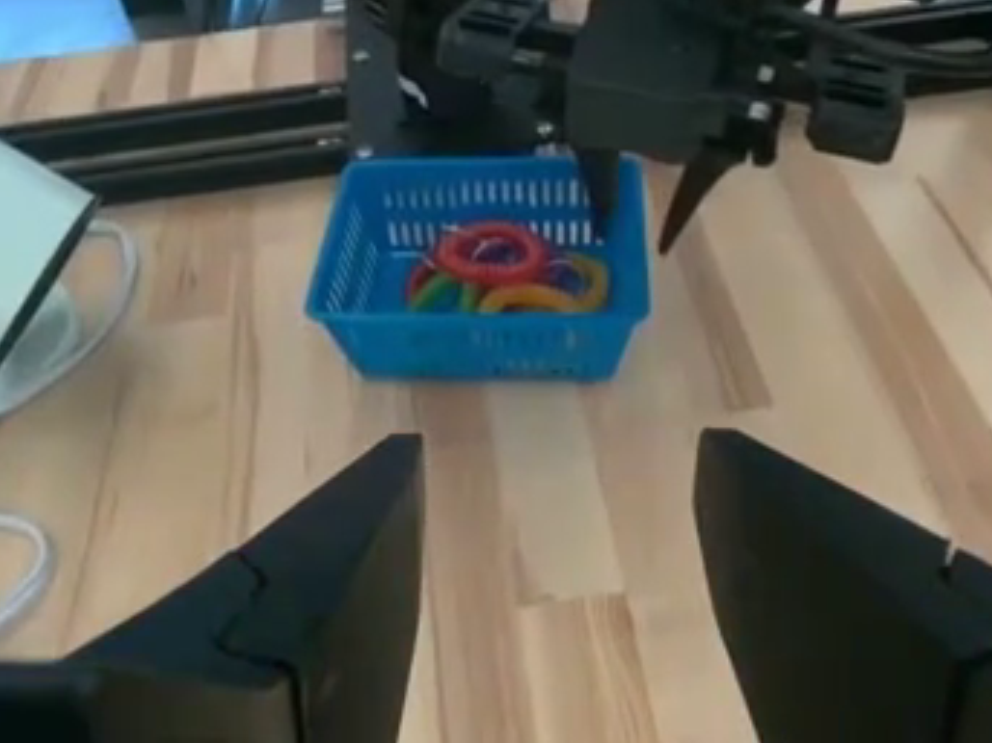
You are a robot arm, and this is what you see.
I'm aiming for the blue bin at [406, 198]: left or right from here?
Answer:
left
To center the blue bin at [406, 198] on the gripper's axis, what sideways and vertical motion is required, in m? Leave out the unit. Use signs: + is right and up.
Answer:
-0.05, -0.06
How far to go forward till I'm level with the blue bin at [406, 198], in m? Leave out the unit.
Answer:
0.39
